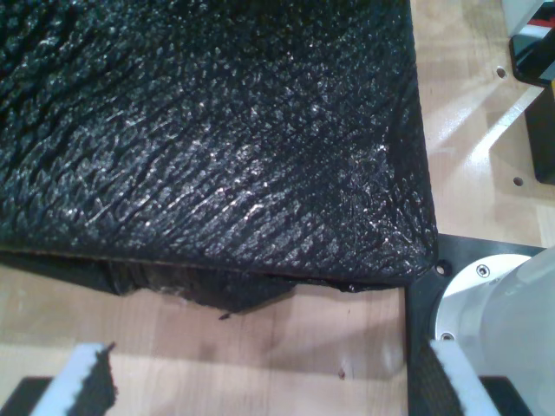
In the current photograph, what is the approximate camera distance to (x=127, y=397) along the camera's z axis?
292 mm

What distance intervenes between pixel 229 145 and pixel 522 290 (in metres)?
0.178

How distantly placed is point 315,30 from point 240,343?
18.8 centimetres

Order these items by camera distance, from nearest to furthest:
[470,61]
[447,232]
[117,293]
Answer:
1. [117,293]
2. [447,232]
3. [470,61]

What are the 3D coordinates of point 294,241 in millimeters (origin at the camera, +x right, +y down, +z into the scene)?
(7, 13, 241)

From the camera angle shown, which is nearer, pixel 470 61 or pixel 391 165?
pixel 391 165

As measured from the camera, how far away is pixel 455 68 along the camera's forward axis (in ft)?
1.419

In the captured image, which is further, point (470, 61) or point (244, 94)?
point (470, 61)

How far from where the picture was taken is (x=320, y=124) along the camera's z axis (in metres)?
0.274

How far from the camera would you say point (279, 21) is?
309 millimetres

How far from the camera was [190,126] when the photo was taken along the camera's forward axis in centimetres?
26.0

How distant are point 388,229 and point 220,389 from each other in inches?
5.29

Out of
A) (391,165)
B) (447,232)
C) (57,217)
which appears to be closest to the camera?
(57,217)

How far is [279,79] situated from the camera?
0.936ft

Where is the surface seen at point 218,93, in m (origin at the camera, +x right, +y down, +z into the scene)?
(-0.031, -0.061, 0.273)

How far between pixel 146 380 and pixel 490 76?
1.137 ft

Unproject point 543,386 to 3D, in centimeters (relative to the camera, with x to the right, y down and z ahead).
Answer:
(12.1, 8.0, 24.5)

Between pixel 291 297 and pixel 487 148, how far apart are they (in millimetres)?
194

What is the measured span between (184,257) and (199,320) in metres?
0.092

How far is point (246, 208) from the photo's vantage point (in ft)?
0.801

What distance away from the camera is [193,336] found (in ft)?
1.016

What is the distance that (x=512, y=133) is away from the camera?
41.0cm

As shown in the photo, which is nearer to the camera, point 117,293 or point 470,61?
point 117,293
